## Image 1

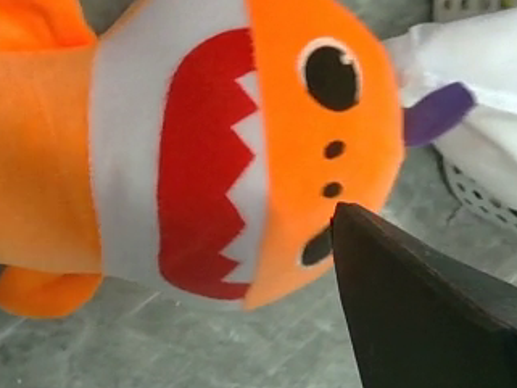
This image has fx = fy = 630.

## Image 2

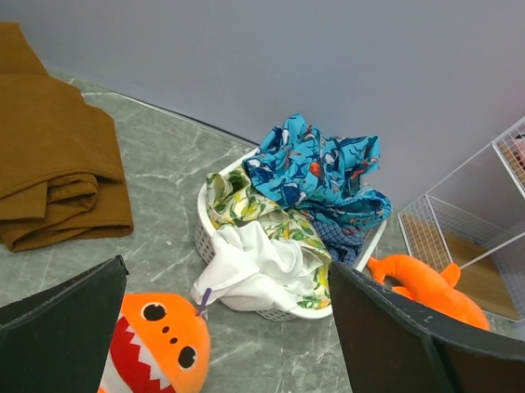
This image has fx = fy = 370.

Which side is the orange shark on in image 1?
Left.

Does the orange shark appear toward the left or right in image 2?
Left.

